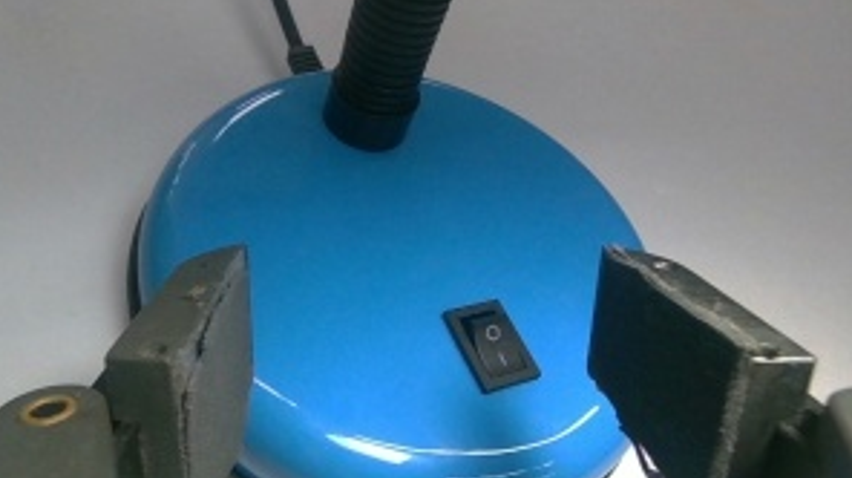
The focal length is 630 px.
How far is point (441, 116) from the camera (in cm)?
18.6
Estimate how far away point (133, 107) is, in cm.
19.6
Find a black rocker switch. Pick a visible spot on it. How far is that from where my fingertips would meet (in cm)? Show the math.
Where the fingertips would meet: pixel (415, 293), depth: about 11.2 cm
Black rocker switch: pixel (493, 346), depth: about 14.1 cm
Ahead = object depth - fingertip depth = 14.1 - 11.2 = 2.9 cm
Right of the fingertips: about 2.0 cm
Down from the fingertips: about 1.3 cm
Straight-line distance = sqrt(ahead^2 + right^2 + down^2) = sqrt(2.9^2 + 2.0^2 + 1.3^2) = 3.8 cm
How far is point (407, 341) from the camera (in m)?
0.139
